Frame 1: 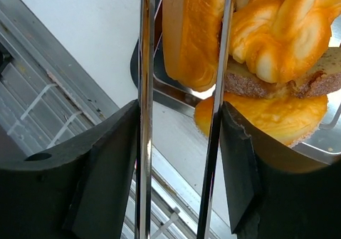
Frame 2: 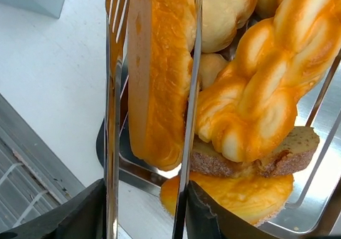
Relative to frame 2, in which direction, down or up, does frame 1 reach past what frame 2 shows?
down
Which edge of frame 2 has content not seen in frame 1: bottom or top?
top
